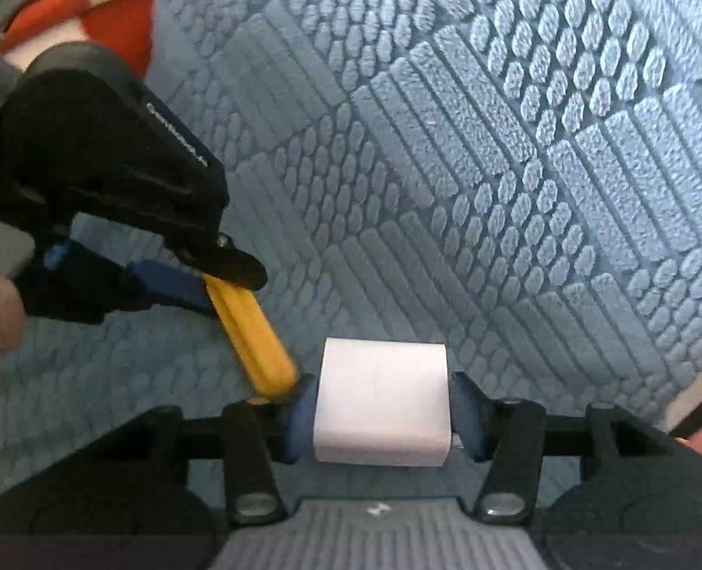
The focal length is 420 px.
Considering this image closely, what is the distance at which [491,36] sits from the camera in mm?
125

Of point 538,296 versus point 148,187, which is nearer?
point 148,187

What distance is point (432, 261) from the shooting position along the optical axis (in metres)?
0.188

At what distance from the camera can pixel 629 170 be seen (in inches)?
4.75

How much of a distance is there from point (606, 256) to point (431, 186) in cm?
7.9

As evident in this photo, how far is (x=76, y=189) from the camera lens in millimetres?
131

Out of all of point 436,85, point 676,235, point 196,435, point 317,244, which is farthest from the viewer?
point 317,244

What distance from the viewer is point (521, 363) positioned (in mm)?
186

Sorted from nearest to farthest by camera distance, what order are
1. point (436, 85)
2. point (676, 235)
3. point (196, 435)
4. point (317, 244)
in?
point (196, 435) < point (676, 235) < point (436, 85) < point (317, 244)

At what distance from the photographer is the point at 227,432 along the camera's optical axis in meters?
0.080

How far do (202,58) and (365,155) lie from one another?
113 millimetres

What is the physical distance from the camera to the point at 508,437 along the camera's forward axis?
0.076 metres

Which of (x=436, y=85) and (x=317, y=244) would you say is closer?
(x=436, y=85)

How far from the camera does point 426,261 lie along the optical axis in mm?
190

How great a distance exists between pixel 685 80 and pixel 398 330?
0.172m

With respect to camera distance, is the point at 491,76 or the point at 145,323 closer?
the point at 491,76

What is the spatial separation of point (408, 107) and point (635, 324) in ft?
0.430

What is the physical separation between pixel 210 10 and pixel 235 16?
19 mm

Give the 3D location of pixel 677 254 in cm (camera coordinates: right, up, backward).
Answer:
(12.2, 1.2, -12.2)

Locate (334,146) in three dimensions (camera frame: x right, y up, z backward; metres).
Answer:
(-0.008, 0.064, -0.186)

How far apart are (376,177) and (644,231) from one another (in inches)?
4.57

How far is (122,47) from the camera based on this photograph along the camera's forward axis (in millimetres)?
214

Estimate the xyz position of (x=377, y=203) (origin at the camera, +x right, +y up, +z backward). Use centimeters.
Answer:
(1.2, 3.8, -18.9)
